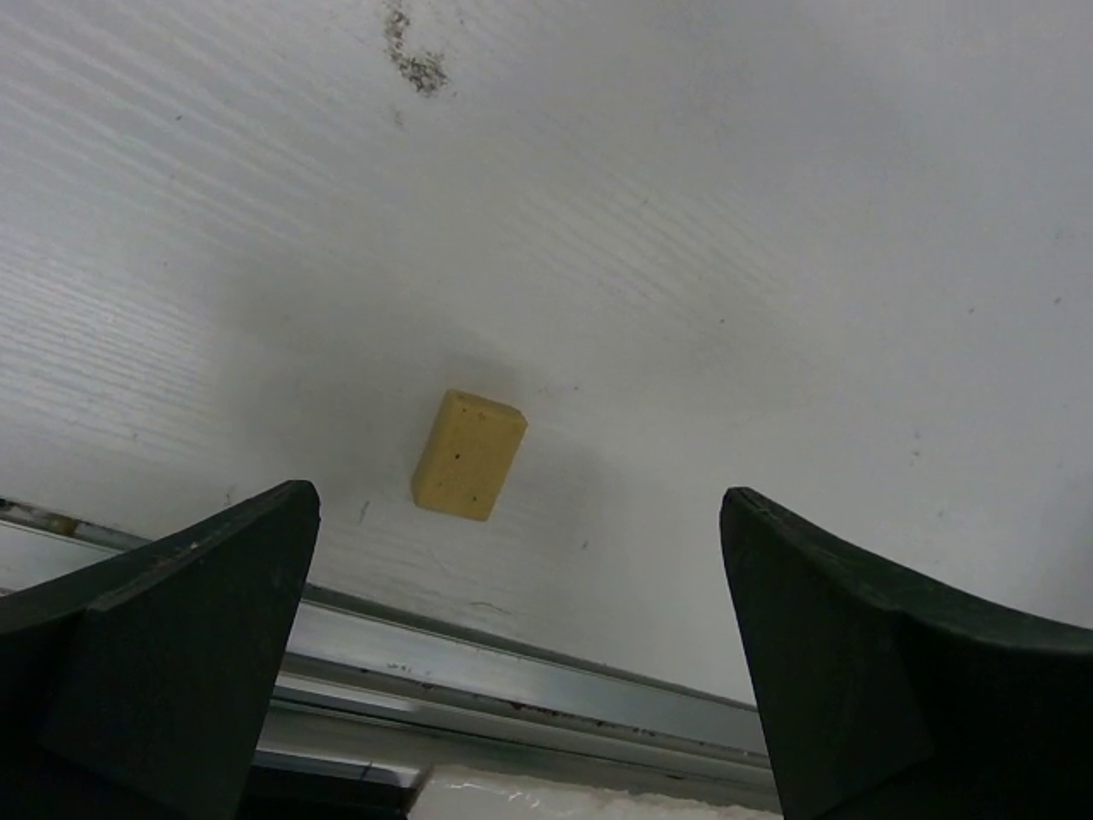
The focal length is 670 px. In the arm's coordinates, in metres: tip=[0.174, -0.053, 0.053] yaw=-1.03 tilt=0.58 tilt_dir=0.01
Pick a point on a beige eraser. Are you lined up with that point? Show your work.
Beige eraser: at (475, 434)
Where the gripper would land: (479, 437)
Offset right in the picture ≈ -0.002 m
Offset up in the picture ≈ 0.001 m
Picture right, in the arm's axes = (cos(yaw), sin(yaw)) = (cos(-1.03), sin(-1.03)) = (0.515, -0.857)
Picture up, in the arm's axes = (-sin(yaw), cos(yaw)) = (0.857, 0.515)
Move = offset right × picture right + offset up × picture up = -0.002 × (0.515, -0.857) + 0.001 × (0.857, 0.515) = (0.000, 0.002) m
Goal = tip + move = (0.174, -0.053) + (0.000, 0.002) = (0.174, -0.051) m
Distance to move = √(0.000² + 0.002²) = 0.002 m
Lined up (within 0.02 m)? 0.002 < 0.02, so yes
